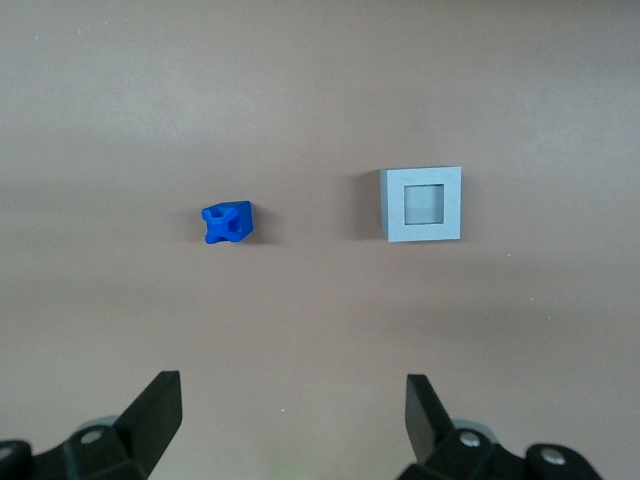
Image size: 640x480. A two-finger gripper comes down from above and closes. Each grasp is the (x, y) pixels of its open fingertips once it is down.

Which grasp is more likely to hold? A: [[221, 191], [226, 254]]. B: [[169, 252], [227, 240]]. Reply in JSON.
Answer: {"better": "A", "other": "finger_hits_object"}

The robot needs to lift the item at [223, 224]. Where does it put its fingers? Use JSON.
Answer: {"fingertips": [[197, 232], [254, 213]]}

